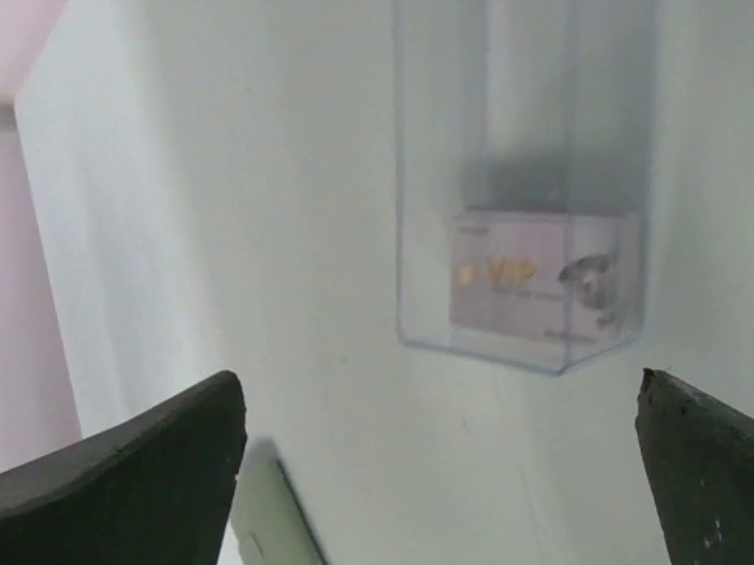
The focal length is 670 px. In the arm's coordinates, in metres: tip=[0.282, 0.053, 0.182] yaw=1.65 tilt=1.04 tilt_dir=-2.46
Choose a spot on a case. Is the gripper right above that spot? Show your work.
Case: at (526, 2)
Spot straight below the gripper: (728, 317)
Offset right in the image ≈ -0.098 m
Offset up in the image ≈ 0.145 m
Image right, in the arm's axes = (cos(yaw), sin(yaw)) = (cos(1.65), sin(1.65)) = (-0.079, 0.997)
Image up, in the arm's axes = (-sin(yaw), cos(yaw)) = (-0.997, -0.079)
Move = offset right · image right + offset up · image up = -0.098 · (-0.079, 0.997) + 0.145 · (-0.997, -0.079) = (-0.137, -0.109) m
Target = tip + move = (0.282, 0.053) + (-0.137, -0.109) = (0.145, -0.056) m
Length of the move = √((-0.137)² + (-0.109)²) = 0.175 m
Lined up (within 0.02 m)? 0.175 ≥ 0.02, so no
